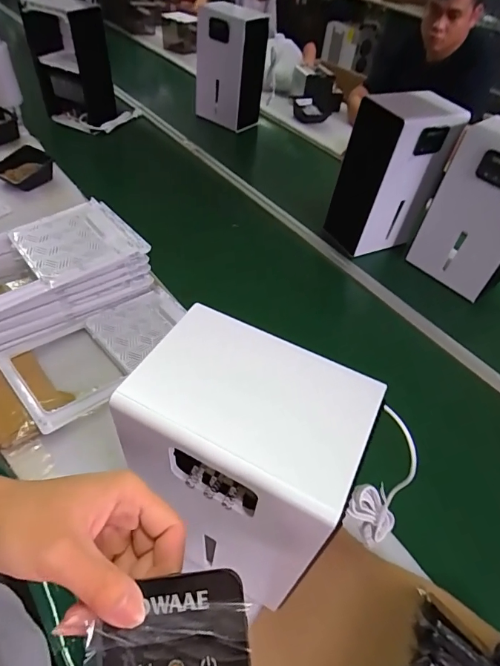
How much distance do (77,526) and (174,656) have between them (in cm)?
9.0

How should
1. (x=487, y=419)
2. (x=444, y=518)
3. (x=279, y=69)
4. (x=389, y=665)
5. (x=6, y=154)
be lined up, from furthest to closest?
1. (x=279, y=69)
2. (x=6, y=154)
3. (x=487, y=419)
4. (x=444, y=518)
5. (x=389, y=665)

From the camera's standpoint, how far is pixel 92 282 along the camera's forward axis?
796 mm

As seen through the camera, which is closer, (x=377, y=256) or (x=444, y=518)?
(x=444, y=518)

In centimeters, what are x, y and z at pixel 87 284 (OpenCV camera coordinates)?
(-31.0, -9.2, 79.2)

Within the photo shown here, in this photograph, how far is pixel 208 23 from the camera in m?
1.441

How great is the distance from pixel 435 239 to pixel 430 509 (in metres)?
0.668

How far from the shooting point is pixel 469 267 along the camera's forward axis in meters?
1.010

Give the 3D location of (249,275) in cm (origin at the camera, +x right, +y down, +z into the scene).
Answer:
(-0.1, -18.0, 130.2)

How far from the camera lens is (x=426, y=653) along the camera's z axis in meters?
0.476

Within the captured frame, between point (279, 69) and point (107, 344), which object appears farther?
point (279, 69)

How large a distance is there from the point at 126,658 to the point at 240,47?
1.728m

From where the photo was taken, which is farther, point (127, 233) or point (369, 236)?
point (369, 236)

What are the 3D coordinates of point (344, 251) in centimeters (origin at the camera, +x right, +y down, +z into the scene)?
(24.9, -21.5, 109.4)

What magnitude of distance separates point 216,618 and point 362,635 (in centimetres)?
40.3

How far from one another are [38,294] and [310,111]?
1.457 meters

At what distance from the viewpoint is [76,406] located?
68.8 cm

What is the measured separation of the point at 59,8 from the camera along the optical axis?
1221 mm

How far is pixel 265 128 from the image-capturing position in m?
1.672

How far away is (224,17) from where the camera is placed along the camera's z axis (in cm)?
138.1

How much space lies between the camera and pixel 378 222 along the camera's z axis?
104.5 cm

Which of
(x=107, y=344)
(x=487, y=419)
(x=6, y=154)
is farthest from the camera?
(x=6, y=154)

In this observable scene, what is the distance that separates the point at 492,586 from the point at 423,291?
0.731 meters
